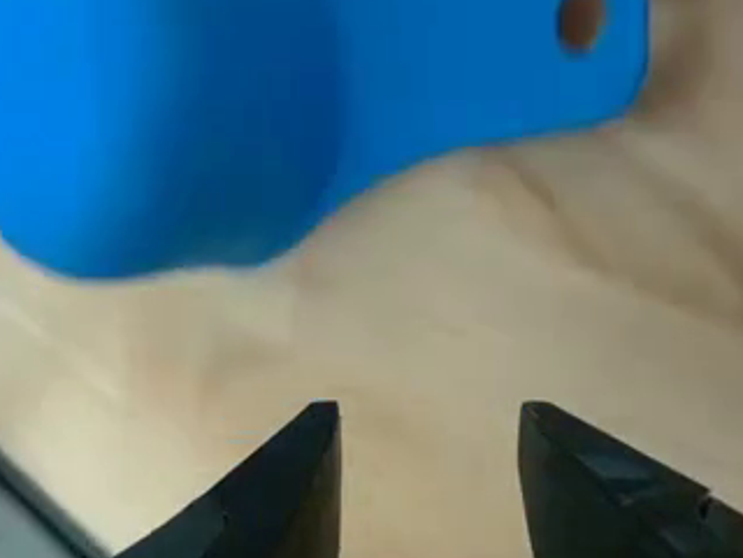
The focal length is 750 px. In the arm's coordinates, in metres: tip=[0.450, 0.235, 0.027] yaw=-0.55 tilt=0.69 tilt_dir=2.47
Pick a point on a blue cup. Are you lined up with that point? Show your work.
Blue cup: pixel (133, 75)
Spot straight below the gripper: (531, 374)
Error right in the image ≈ -0.042 m
Error up in the image ≈ 0.049 m
Image right, in the arm's axes = (cos(yaw), sin(yaw)) = (cos(-0.55), sin(-0.55)) = (0.853, -0.523)
Image up, in the arm's axes = (-sin(yaw), cos(yaw)) = (0.523, 0.853)
Move = error right * image right + error up * image up = -0.042 * (0.853, -0.523) + 0.049 * (0.523, 0.853) = (-0.010, 0.064) m
Goal = tip + move = (0.450, 0.235) + (-0.010, 0.064) = (0.440, 0.299) m
Length of the move = sqrt((-0.010)^2 + 0.064^2) = 0.065 m
Lined up (within 0.02 m)? 0.065 >= 0.02, so no
